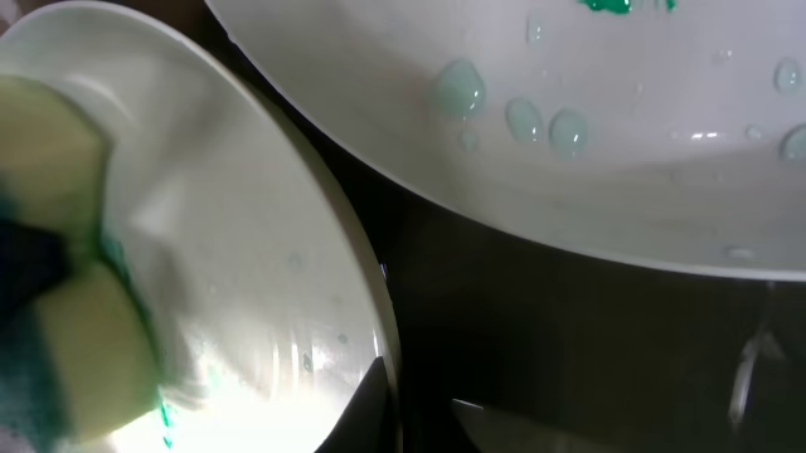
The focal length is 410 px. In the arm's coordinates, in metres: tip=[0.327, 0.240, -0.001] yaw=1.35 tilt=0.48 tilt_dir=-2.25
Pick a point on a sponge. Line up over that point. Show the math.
Sponge: at (91, 327)
Going straight down, the gripper lands at: (410, 361)
Offset right in the picture ≈ -0.099 m
Offset up in the picture ≈ -0.005 m, after correcting for the viewing angle (in raw pixels, the point is above the landing spot)
Picture right, in the arm's axes = (cos(yaw), sin(yaw)) = (cos(1.35), sin(1.35)) = (0.219, 0.976)
Picture up, in the arm's axes = (-sin(yaw), cos(yaw)) = (-0.976, 0.219)
Move = offset right × picture right + offset up × picture up = -0.099 × (0.219, 0.976) + (-0.005) × (-0.976, 0.219) = (-0.017, -0.098) m
Target = tip + move = (0.327, 0.240) + (-0.017, -0.098) = (0.310, 0.142) m
Length of the move = √((-0.017)² + (-0.098)²) = 0.099 m
Lined up before moving (within 0.02 m)? 0.099 ≥ 0.02, so no
